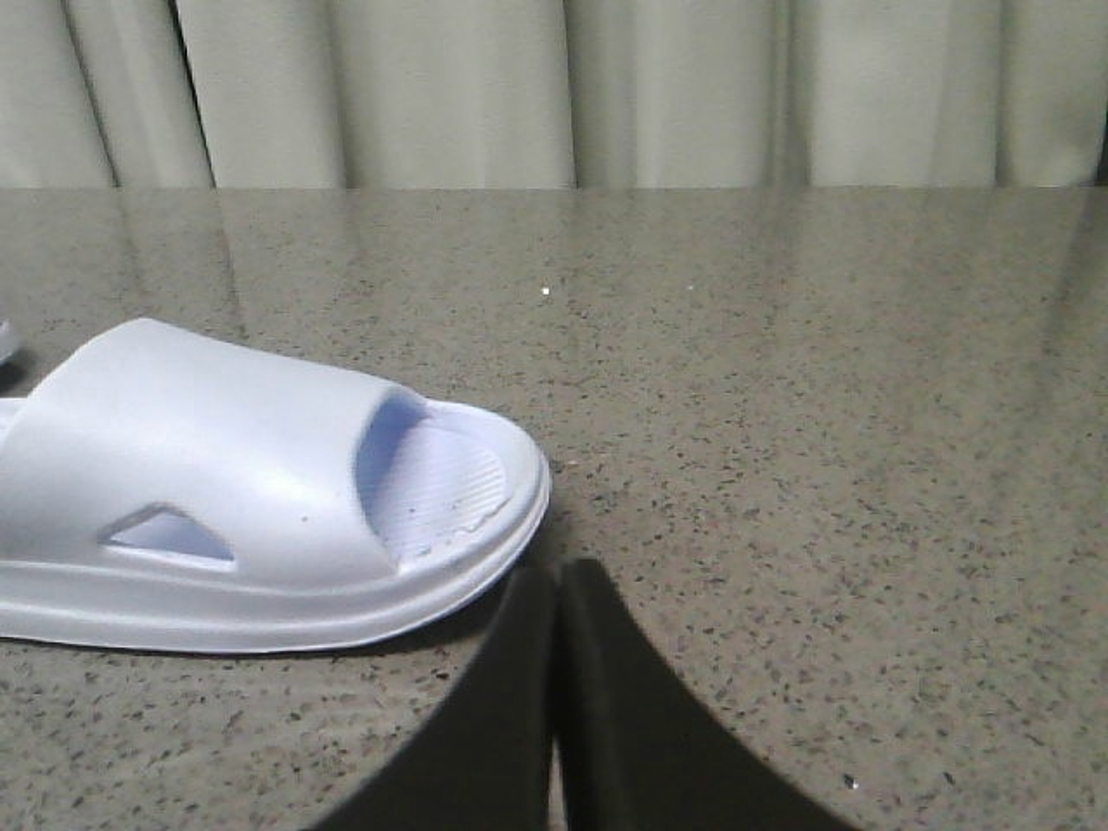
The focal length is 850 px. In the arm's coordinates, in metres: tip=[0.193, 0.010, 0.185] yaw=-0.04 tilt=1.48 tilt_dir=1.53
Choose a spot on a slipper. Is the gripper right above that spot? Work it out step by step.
Slipper: at (262, 494)
Spot straight below the gripper: below the picture
Error right in the picture ≈ -0.070 m
Error up in the picture ≈ 0.078 m
Picture right, in the arm's axes = (cos(yaw), sin(yaw)) = (cos(-0.04), sin(-0.04)) = (0.999, -0.040)
Picture up, in the arm's axes = (-sin(yaw), cos(yaw)) = (0.040, 0.999)
Move = error right × picture right + error up × picture up = -0.070 × (0.999, -0.040) + 0.078 × (0.040, 0.999) = (-0.067, 0.081) m
Goal = tip + move = (0.193, 0.010) + (-0.067, 0.081) = (0.126, 0.091) m
Distance to move = √((-0.067)² + 0.081²) = 0.105 m
Lined up (within 0.02 m)? 0.105 ≥ 0.02, so no
